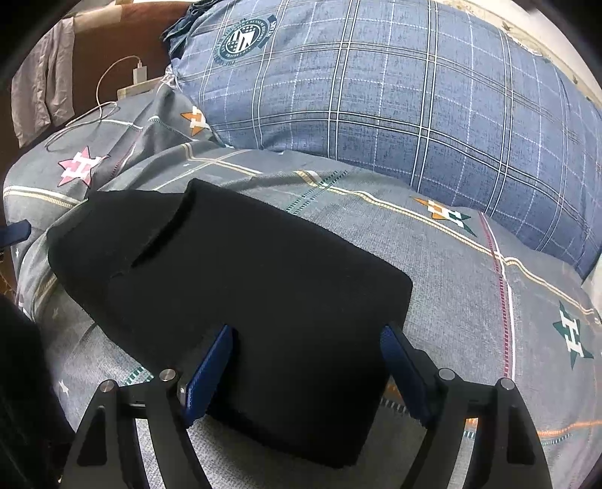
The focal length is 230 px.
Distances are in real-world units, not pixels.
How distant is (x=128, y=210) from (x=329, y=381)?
231 mm

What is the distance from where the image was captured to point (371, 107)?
303 mm

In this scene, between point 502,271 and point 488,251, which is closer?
point 502,271

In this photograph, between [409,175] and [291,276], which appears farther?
[409,175]

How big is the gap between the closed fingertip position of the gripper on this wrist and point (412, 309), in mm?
81

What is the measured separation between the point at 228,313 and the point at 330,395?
0.217ft

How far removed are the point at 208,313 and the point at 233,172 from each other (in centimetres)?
24.2

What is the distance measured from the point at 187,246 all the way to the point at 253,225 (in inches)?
1.84

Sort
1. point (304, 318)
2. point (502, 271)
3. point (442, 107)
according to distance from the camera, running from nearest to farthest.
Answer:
1. point (304, 318)
2. point (502, 271)
3. point (442, 107)

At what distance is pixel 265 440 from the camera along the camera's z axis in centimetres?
8.6

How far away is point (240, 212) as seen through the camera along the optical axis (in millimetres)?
152

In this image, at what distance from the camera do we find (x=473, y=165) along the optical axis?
27.6 centimetres

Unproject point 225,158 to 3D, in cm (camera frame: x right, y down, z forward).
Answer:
(-13.4, -18.5, 35.8)

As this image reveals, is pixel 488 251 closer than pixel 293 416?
No

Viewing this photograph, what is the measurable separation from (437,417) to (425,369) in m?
0.023

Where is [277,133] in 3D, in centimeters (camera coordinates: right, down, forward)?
(-4.7, -24.5, 38.3)

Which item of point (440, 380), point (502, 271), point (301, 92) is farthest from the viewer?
point (301, 92)

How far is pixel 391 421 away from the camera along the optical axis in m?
0.099

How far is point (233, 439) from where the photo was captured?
9.4cm

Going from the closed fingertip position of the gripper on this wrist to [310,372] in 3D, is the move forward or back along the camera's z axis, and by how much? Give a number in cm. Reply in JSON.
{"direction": "back", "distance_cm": 2.8}

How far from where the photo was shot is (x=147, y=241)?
145 mm

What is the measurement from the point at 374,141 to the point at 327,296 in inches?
12.61

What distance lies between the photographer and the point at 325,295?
0.124 m

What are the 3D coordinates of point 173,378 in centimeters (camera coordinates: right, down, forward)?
(-4.6, 4.1, 6.6)

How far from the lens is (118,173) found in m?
0.266

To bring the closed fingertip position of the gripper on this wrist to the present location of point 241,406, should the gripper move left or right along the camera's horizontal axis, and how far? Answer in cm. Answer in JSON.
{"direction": "left", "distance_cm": 3.0}

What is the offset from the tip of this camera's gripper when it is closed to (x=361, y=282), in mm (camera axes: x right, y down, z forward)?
(32, -27, 0)
